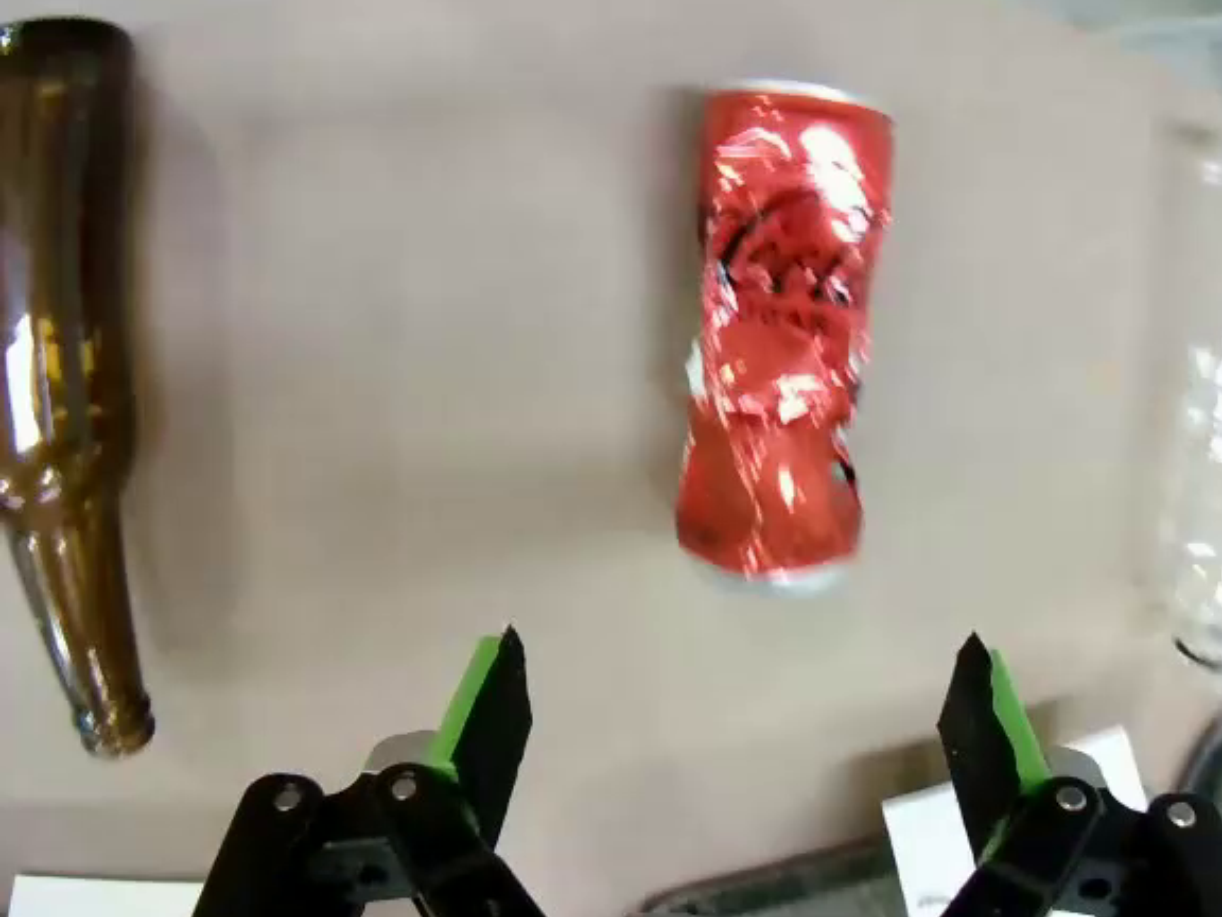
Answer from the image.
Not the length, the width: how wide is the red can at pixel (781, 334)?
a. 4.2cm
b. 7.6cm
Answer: a
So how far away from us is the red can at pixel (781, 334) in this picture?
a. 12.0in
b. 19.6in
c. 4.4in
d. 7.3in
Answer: d
